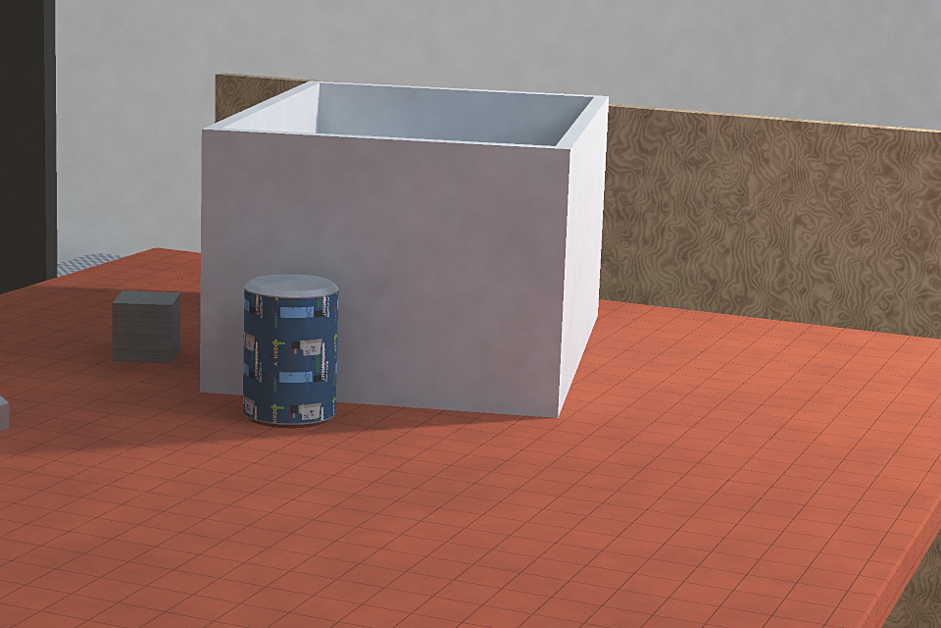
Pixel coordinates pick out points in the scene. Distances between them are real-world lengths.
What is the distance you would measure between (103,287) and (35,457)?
0.612 meters

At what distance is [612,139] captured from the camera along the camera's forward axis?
7.358ft

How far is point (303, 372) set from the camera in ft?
5.200

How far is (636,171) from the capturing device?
2239 mm

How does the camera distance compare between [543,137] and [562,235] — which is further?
[543,137]

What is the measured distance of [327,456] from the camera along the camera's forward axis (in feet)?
5.000

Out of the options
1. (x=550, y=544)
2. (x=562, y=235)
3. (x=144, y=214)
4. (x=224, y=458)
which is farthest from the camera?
(x=144, y=214)

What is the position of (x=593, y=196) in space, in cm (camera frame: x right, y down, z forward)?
(11.4, -10.8, 188.2)

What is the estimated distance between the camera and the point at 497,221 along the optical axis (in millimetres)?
1628

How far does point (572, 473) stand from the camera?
1504mm

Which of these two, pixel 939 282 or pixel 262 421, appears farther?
pixel 939 282

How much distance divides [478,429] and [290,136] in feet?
0.918

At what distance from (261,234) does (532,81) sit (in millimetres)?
3884

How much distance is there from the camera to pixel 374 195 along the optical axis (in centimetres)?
163.8

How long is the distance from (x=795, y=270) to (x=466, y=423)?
67.9 cm

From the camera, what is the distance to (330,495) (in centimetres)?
143.2

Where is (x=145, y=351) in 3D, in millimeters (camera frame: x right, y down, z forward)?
(-285, 33, 1784)
